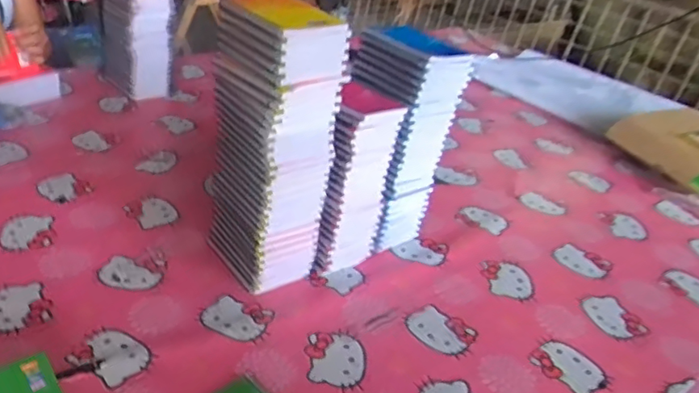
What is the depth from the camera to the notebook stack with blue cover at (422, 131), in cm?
82.5
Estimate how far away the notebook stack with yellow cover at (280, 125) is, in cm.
70.9
